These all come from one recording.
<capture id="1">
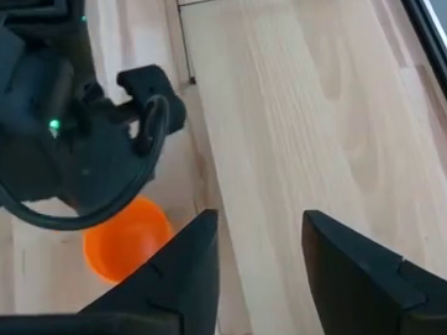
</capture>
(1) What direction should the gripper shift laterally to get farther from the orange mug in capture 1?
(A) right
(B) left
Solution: A
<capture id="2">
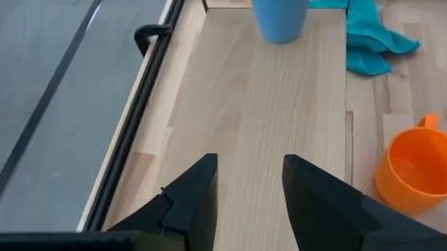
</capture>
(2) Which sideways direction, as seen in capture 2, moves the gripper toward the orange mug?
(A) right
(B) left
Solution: A
